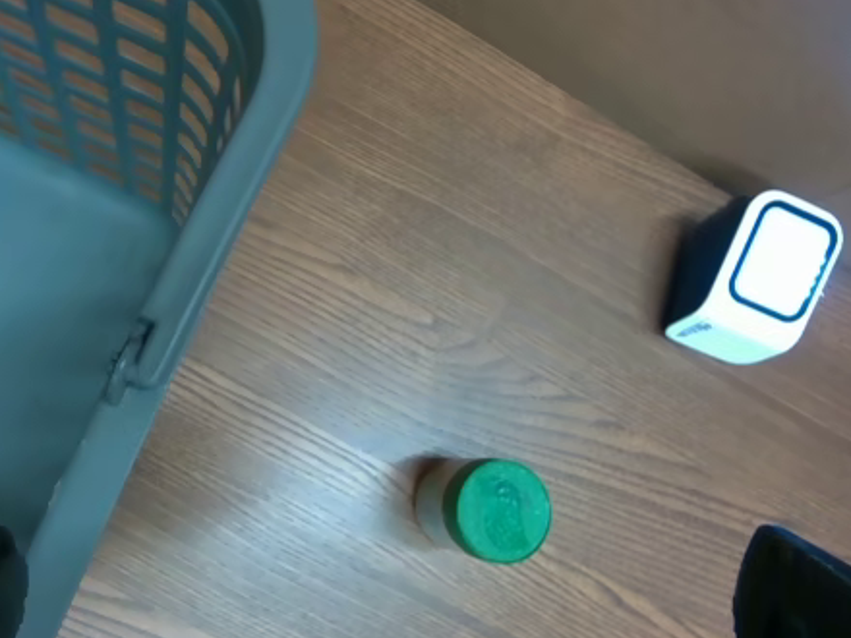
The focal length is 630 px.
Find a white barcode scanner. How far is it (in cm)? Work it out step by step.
Location: (759, 254)
Opposite edges: (713, 354), (785, 193)
Apparent size = √((785 − 713)² + (354 − 193)²) = 176 px
Actual size ≈ 13.8 cm
Depth = focal length × actual size ÷ apparent size = 630 × 13.8 ÷ 176 = 49.4 cm
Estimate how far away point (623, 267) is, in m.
0.552
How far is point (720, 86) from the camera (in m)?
0.507
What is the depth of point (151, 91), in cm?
34.2
